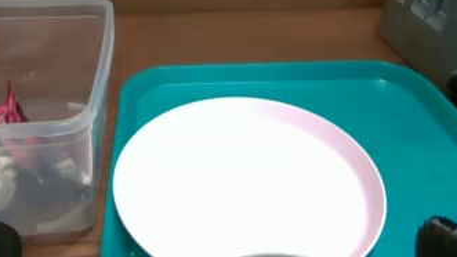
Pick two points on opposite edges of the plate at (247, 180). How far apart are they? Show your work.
True size: about 18.3 cm
Edge pixels: (113, 194), (379, 178)
Size in pixels = sqrt((379 - 113)^2 + (194 - 178)^2) = 266 px
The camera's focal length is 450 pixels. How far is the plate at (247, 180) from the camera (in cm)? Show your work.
Distance from the camera = focal length * true size / size in pixels = 450 * 18.3 / 266 = 31.0 cm
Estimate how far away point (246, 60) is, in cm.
50.4
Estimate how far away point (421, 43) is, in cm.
48.7
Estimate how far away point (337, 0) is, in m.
0.631
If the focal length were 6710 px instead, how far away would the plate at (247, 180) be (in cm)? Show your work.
Distance from the camera = focal length * true size / size in pixels = 6710 * 18.3 / 266 = 461.6 cm
